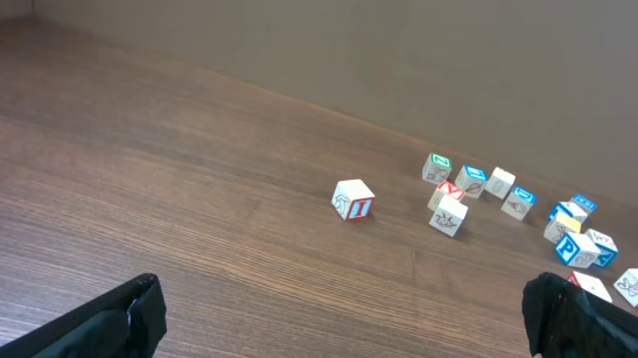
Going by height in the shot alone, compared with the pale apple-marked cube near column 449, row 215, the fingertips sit lower.
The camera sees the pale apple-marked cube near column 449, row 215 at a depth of 41.5 cm.
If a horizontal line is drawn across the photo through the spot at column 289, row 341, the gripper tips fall above it.
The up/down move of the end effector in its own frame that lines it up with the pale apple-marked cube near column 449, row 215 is 16.5 cm down.
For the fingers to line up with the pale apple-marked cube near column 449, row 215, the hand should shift 10.7 cm right.
